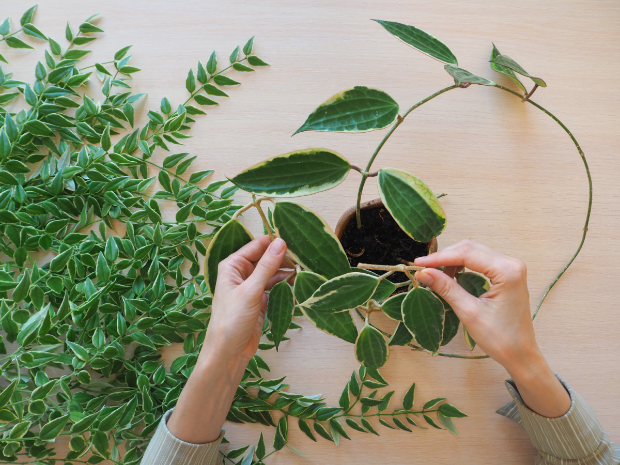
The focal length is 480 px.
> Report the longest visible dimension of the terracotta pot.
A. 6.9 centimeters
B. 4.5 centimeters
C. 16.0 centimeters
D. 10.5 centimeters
D
